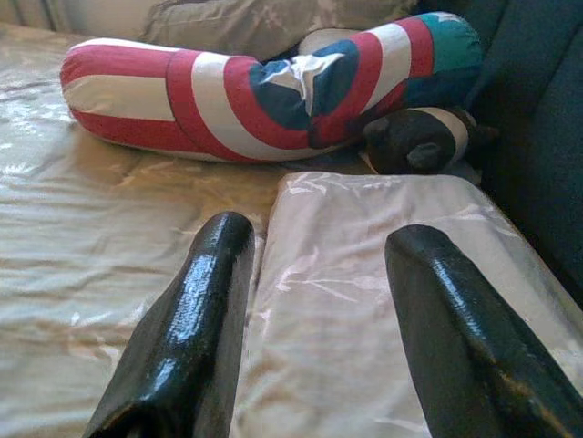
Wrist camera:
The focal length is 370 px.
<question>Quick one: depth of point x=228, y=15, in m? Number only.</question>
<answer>1.120</answer>
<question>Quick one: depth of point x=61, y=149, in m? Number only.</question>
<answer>0.740</answer>
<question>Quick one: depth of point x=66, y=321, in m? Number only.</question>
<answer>0.451</answer>
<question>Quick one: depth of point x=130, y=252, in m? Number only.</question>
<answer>0.561</answer>
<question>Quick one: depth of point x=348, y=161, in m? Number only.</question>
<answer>0.818</answer>
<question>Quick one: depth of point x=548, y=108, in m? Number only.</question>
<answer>0.689</answer>
